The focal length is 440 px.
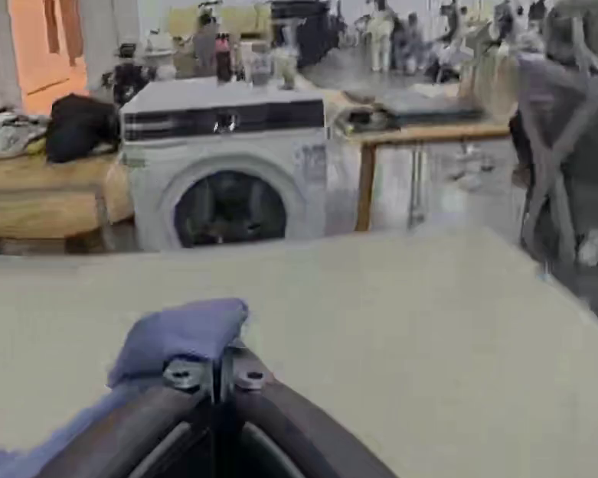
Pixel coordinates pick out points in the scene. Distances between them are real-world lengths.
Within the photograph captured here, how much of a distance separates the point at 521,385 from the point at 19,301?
0.921m

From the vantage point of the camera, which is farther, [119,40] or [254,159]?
[119,40]

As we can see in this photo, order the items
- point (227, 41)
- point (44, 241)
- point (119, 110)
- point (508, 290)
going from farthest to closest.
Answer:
point (227, 41), point (44, 241), point (119, 110), point (508, 290)

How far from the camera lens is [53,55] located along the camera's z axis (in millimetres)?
4950

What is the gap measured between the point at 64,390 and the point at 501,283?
2.661 feet

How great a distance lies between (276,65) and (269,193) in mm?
389

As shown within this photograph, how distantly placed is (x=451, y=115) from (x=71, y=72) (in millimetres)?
5603

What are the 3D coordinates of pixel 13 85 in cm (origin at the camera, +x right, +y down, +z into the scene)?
(-393.2, -206.0, 485.1)

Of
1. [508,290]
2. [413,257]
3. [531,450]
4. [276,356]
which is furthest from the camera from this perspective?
[413,257]

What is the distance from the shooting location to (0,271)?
34.03 inches

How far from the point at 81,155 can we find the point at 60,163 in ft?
0.212

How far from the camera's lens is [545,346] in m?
0.664

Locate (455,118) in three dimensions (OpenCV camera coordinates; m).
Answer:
(0.496, -0.352, 1.279)

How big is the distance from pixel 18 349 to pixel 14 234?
33.02 inches

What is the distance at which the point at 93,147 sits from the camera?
108.6cm

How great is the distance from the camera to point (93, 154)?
109.6 centimetres

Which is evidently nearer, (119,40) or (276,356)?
(276,356)

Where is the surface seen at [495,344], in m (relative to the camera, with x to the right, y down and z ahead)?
(0.330, 0.182, 0.683)

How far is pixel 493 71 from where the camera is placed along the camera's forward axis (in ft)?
4.078

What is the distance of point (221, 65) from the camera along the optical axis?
1.462m

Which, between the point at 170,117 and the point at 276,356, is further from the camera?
the point at 170,117

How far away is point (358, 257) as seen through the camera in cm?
96.4

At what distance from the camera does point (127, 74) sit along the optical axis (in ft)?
7.146
